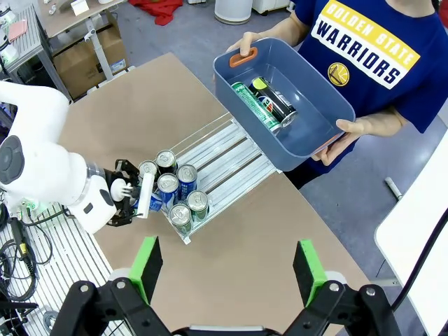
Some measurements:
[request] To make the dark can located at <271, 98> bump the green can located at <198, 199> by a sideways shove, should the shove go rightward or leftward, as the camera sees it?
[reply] Leftward.
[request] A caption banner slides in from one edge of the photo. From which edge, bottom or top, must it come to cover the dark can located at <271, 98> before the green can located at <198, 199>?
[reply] Top.
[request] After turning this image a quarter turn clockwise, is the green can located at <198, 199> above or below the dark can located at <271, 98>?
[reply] Above.
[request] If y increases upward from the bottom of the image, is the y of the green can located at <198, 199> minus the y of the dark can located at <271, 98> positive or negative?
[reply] Negative.
